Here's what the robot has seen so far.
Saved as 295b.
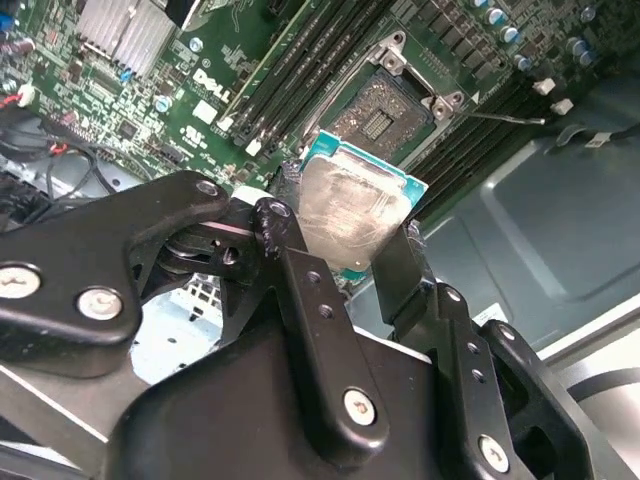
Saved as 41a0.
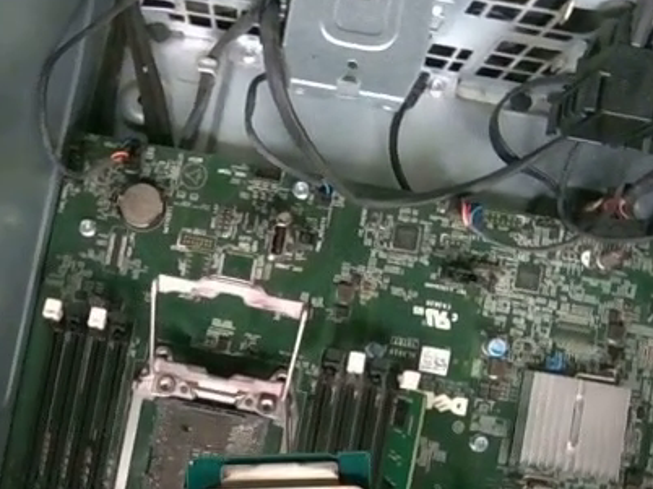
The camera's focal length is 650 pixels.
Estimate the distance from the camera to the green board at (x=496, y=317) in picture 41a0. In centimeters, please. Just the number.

30.4

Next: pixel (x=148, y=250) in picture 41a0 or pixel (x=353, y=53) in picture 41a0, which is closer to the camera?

pixel (x=353, y=53) in picture 41a0

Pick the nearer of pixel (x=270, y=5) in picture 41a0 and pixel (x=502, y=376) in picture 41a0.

pixel (x=270, y=5) in picture 41a0

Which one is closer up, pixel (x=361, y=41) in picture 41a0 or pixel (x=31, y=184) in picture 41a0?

pixel (x=361, y=41) in picture 41a0

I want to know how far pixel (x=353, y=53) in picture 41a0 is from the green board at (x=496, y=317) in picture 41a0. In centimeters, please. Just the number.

14.2

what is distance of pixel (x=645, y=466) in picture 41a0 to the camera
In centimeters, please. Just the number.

30.1

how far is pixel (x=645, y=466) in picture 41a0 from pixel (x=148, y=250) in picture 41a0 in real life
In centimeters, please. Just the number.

24.6

